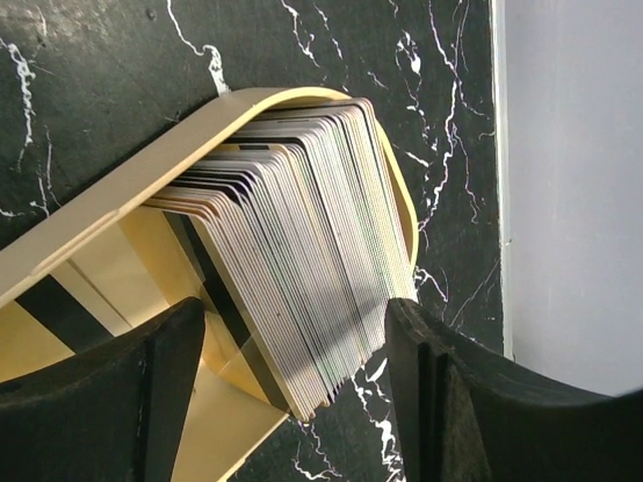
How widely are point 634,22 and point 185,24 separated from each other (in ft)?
0.69

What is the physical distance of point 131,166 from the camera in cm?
14.2

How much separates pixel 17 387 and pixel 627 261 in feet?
1.04

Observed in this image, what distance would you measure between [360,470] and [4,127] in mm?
259

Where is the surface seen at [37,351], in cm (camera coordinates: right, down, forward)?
(-9.4, 3.7, 14.8)

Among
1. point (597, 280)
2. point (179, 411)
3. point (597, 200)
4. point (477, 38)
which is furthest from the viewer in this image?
point (597, 280)

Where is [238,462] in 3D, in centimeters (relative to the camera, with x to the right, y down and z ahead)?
(-3.0, 7.9, 16.0)

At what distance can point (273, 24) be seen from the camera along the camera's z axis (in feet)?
0.55

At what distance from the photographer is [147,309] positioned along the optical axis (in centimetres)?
16.7

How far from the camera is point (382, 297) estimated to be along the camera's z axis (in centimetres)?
15.7

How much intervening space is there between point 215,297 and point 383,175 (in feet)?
0.21

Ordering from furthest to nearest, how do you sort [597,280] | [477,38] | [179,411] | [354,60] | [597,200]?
[597,280] > [597,200] > [477,38] > [354,60] > [179,411]

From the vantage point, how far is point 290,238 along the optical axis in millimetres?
129

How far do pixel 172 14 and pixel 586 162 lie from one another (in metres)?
0.24

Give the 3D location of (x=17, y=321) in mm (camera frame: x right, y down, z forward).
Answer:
(-97, 25, 142)

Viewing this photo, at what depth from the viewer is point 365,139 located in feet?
0.44

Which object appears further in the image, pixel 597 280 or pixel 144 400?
pixel 597 280

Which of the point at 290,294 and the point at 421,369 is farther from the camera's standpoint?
the point at 290,294

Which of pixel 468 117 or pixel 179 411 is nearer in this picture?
pixel 179 411

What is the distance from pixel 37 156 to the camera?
5.43 inches

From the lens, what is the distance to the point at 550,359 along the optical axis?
0.37 meters

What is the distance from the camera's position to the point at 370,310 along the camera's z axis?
0.15 m

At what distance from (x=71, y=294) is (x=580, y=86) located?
27.2cm
